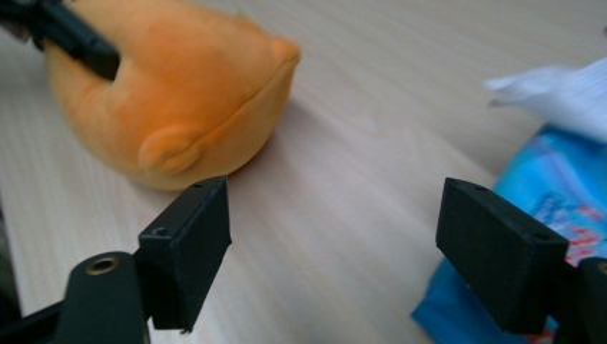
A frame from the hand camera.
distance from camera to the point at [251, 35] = 16.7 cm
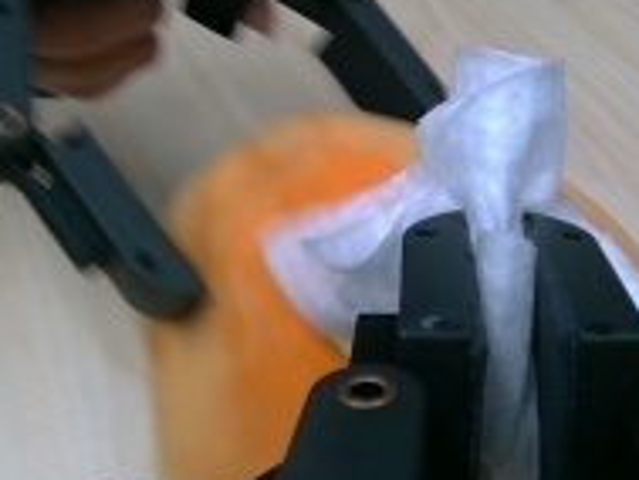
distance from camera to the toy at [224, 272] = 12.6 cm
